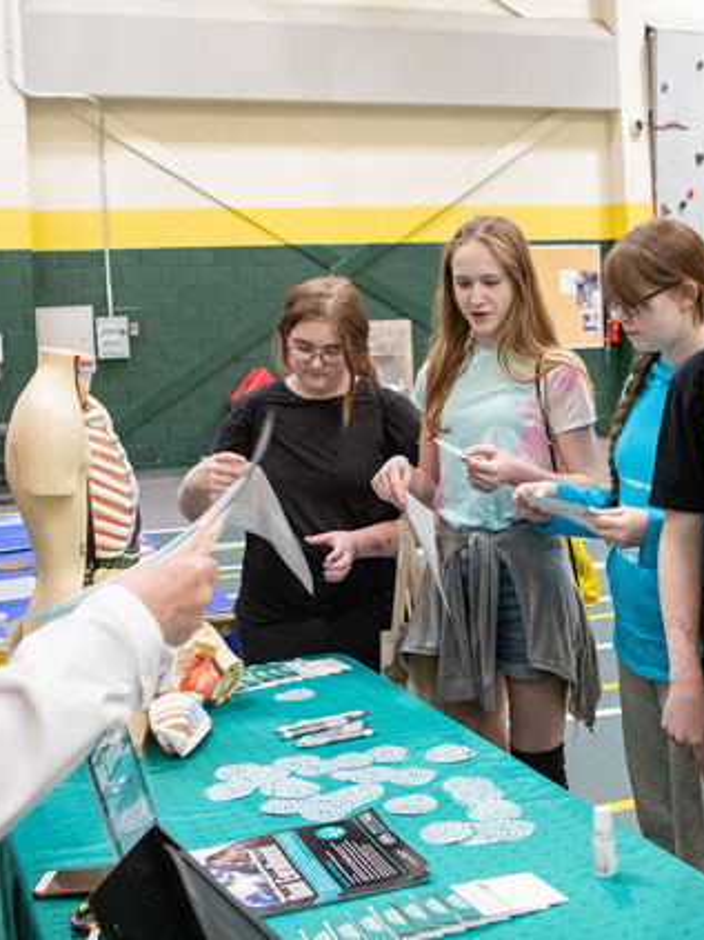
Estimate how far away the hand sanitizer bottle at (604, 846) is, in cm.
150.6
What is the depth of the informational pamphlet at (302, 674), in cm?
254.9
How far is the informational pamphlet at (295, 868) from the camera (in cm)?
154.1
